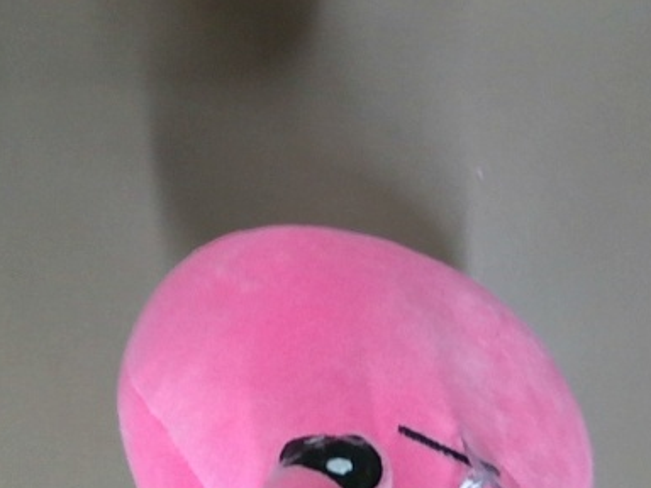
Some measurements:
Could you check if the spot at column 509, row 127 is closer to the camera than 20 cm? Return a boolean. False
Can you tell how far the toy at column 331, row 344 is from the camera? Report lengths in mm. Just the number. 193
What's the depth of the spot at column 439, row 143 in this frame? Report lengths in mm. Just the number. 407
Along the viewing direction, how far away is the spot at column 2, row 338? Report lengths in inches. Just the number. 17
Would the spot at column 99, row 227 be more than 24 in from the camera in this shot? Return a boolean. False
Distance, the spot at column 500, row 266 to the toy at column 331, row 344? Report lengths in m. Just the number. 0.25
